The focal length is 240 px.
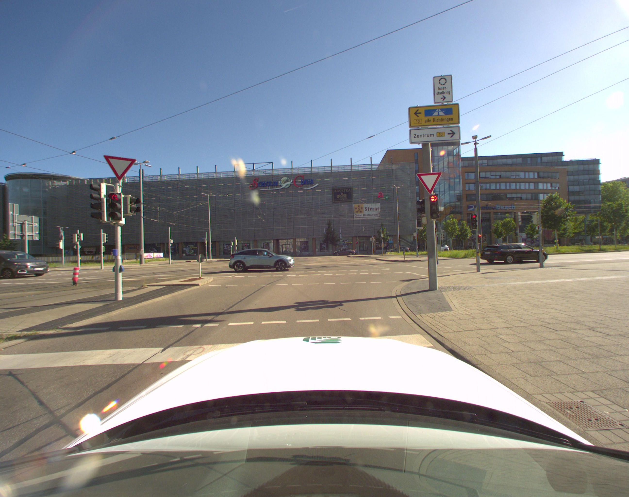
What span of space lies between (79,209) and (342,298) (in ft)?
299

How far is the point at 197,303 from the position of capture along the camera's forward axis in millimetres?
6654

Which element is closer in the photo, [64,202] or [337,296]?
[337,296]

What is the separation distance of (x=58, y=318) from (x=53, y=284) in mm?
9824

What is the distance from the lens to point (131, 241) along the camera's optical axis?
65.5 meters

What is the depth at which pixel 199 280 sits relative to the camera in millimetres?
10928

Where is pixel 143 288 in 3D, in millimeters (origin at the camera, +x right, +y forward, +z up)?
(-6990, 9354, -1606)

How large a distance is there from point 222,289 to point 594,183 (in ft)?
365

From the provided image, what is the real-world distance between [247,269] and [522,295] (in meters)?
13.7

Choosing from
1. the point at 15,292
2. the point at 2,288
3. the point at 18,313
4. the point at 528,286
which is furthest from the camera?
the point at 2,288

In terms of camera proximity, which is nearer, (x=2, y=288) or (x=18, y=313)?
(x=18, y=313)

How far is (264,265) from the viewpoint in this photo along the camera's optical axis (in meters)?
15.4

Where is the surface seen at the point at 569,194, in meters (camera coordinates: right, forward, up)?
(74.68, 70.26, 15.41)

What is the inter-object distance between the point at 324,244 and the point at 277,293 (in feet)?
182

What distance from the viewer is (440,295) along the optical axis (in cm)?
694

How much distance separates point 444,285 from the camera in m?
8.45

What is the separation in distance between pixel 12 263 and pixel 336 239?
1802 inches

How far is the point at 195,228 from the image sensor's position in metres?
64.7

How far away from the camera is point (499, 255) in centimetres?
1691

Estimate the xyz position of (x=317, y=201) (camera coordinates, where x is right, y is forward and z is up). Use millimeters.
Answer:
(-323, 62796, 12026)

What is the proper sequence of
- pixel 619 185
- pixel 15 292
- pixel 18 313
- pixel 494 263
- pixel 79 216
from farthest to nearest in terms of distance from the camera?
pixel 619 185 → pixel 79 216 → pixel 494 263 → pixel 15 292 → pixel 18 313

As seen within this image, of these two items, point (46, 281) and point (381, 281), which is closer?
point (381, 281)

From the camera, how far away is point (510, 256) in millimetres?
17099
